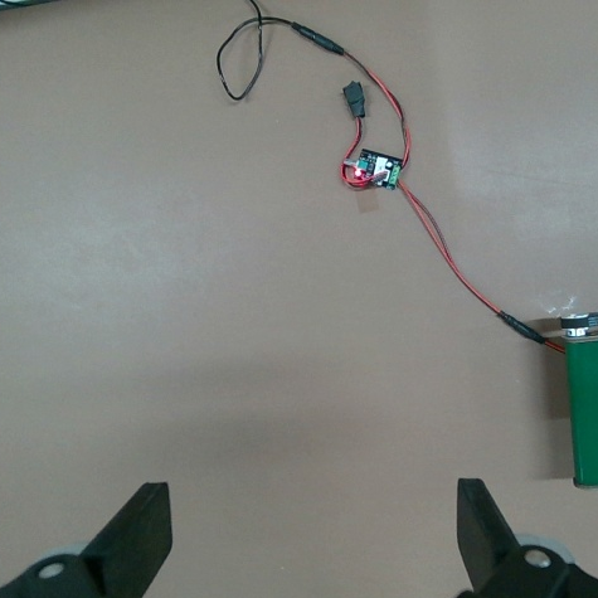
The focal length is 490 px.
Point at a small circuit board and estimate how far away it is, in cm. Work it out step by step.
Position in the image: (373, 163)
Endpoints: (356, 163), (398, 175)
Apparent span = √((398 - 356)² + (175 - 163)²) = 44 px
True span ≈ 5.0 cm
Distance from the camera = focal length · true span / apparent span = 490 · 5.0 / 44 = 55.7 cm
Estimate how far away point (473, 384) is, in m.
0.57
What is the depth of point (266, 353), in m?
0.59
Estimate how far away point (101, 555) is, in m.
0.11
